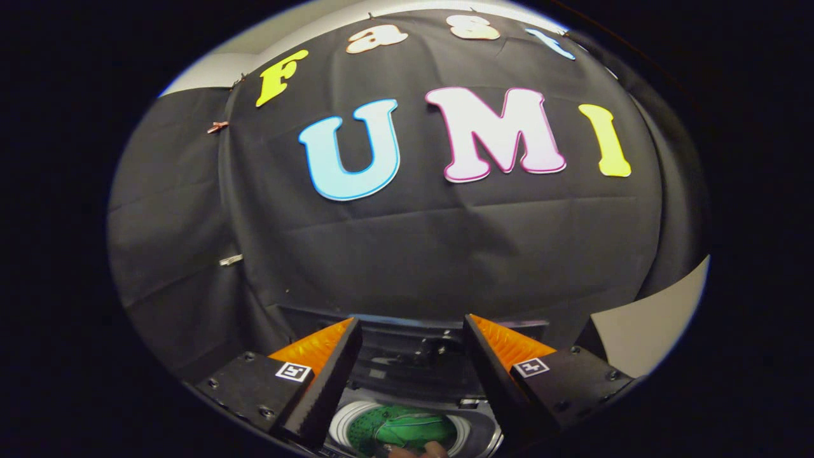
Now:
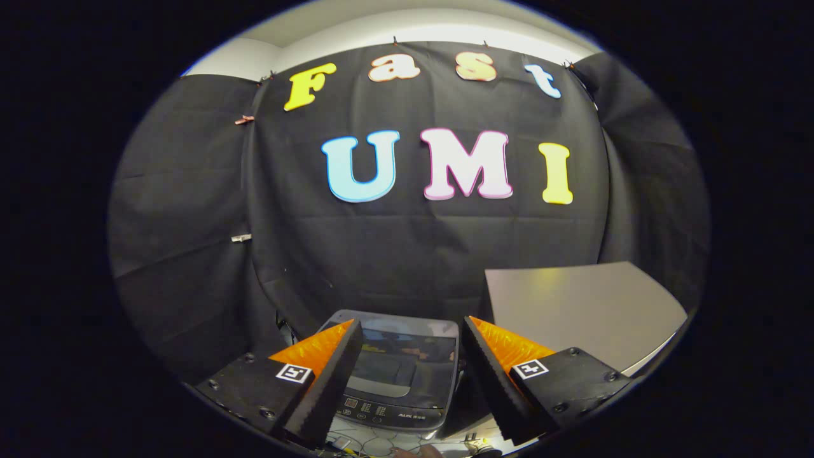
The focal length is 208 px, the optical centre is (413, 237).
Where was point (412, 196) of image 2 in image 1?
[428, 182]
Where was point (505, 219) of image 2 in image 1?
[561, 202]
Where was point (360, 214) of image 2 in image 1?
[361, 217]
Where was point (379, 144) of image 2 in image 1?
[371, 118]
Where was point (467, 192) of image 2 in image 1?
[506, 167]
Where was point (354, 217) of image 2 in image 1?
[353, 222]
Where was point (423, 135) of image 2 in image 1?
[430, 96]
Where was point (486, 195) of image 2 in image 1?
[533, 170]
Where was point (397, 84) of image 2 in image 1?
[383, 51]
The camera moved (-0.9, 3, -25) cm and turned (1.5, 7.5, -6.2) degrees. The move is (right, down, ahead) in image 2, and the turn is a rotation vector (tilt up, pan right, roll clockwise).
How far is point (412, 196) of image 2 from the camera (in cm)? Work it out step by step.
Match in image 1: (428, 182)
Lens distortion: too large to triangulate
Depth ≈ 77.5 cm
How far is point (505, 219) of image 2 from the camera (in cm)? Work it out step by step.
Match in image 1: (561, 202)
Lens distortion: too large to triangulate
Depth ≈ 76.4 cm
